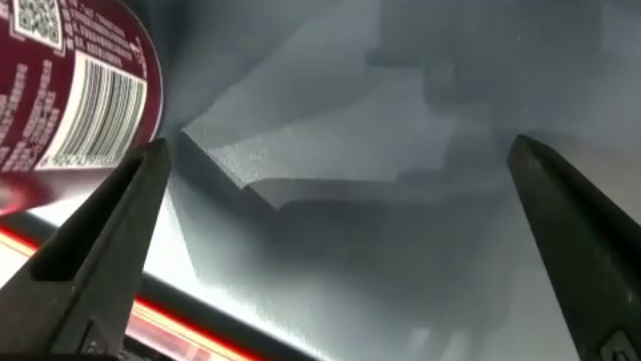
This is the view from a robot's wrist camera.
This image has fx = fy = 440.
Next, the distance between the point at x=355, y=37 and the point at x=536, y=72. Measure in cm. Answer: roughly 5.6 centimeters
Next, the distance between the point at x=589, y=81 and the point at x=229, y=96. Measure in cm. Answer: roughly 11.1 centimeters
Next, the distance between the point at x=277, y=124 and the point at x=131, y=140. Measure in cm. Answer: roughly 4.5 centimeters
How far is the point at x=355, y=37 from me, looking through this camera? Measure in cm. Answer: roughly 13.6 centimeters
